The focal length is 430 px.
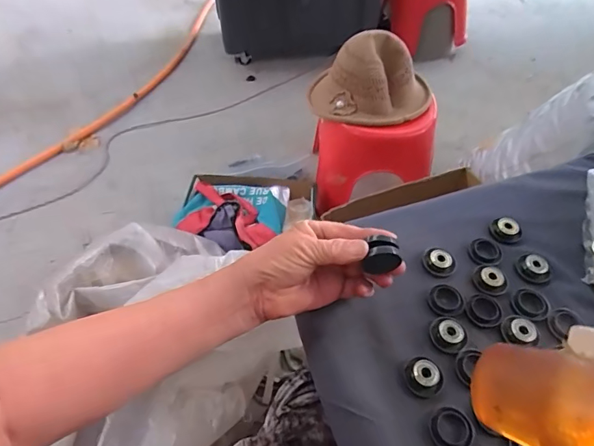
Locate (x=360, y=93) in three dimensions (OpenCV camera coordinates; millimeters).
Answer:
(140, -286, 957)

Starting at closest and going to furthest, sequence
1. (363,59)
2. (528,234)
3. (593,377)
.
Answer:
1. (593,377)
2. (528,234)
3. (363,59)

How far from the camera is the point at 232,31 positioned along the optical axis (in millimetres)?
1585

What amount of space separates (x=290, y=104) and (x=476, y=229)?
971 millimetres

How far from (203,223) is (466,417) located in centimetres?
69.7

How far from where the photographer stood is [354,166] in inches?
39.45

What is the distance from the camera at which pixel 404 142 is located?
94.8cm

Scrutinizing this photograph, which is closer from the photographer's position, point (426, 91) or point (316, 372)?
point (316, 372)

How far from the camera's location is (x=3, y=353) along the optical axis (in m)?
0.322

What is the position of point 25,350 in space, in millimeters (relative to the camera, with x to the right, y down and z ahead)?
(-204, 95, 324)

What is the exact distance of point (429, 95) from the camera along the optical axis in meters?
0.997

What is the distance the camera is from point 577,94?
2.320 feet

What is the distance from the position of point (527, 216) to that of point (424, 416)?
260mm

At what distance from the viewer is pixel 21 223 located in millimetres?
1086

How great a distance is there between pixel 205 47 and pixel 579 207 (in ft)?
4.814

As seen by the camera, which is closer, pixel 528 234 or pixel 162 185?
pixel 528 234

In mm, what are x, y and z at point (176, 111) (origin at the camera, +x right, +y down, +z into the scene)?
(-390, -361, 1396)

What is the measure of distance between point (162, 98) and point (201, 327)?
1242mm

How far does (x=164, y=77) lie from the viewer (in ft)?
5.042

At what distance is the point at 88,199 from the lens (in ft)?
3.744

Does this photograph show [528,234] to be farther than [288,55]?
No

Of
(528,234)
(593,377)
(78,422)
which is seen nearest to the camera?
(593,377)

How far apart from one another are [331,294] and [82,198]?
3.235ft
